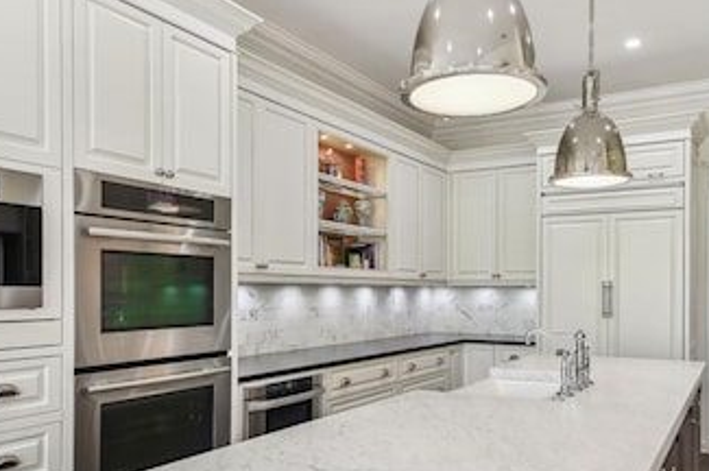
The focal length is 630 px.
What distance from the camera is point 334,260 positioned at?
4.53 meters

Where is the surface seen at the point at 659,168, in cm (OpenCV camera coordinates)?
(220, -47, 434)

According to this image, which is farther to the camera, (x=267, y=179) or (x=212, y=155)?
(x=267, y=179)

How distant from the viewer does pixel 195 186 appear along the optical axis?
2.85m

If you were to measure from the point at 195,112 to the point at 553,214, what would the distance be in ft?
9.62

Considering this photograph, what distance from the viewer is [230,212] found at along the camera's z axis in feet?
9.81

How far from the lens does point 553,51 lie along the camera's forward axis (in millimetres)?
4233

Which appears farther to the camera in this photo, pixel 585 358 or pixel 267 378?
pixel 267 378

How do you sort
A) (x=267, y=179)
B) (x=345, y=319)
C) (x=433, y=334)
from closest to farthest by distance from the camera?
(x=267, y=179), (x=345, y=319), (x=433, y=334)

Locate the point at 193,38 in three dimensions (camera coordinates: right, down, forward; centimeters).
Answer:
(-68, -84, 289)

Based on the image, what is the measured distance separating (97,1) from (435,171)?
11.0 feet

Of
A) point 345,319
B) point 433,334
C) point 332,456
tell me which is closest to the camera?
point 332,456

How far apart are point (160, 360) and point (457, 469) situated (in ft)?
5.42

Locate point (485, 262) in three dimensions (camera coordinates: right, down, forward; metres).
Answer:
(1.15, 0.24, 5.34)

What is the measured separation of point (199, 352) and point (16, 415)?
767 mm

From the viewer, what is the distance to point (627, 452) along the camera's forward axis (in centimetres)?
139

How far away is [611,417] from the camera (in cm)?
177

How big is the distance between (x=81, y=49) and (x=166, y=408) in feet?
4.57

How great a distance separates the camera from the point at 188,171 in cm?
282

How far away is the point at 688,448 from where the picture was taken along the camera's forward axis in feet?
7.39

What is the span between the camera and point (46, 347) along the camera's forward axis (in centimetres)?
225

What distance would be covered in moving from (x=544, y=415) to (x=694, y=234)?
3.31 m

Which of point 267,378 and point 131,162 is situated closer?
point 131,162
